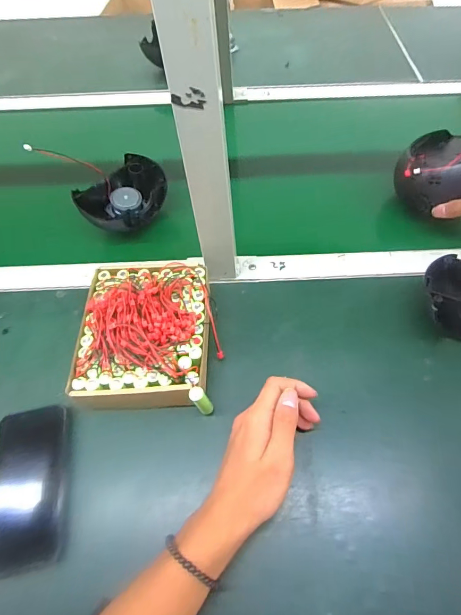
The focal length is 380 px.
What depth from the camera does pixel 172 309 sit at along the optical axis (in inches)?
16.60

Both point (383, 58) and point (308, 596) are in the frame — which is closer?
point (308, 596)

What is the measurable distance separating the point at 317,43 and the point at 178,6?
76.6 cm

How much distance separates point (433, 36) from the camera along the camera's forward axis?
3.495 feet

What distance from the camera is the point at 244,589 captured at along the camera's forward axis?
344 mm

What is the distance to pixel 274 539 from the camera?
0.36 m

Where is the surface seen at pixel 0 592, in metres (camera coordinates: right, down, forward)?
(-0.206, 0.257, 0.367)

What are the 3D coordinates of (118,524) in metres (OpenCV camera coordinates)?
(-0.109, 0.213, 0.391)

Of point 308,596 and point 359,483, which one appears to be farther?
point 359,483

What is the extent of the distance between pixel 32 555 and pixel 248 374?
272mm

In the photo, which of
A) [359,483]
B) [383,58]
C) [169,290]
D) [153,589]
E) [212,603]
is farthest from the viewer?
[383,58]

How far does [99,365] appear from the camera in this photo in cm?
40.6

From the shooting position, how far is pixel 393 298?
18.83 inches

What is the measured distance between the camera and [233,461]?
334 millimetres

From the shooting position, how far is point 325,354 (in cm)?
47.4

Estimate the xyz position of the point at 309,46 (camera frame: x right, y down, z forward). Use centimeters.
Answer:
(18.2, -60.2, 85.8)

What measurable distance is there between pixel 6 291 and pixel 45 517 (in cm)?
27.6

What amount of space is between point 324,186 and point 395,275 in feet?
1.39

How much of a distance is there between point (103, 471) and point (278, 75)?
0.82 metres

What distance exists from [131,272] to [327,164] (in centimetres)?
55.6

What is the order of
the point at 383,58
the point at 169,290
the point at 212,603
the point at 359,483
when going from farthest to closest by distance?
the point at 383,58, the point at 169,290, the point at 359,483, the point at 212,603

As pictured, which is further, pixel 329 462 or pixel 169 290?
pixel 169 290

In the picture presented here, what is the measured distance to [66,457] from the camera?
1.380ft
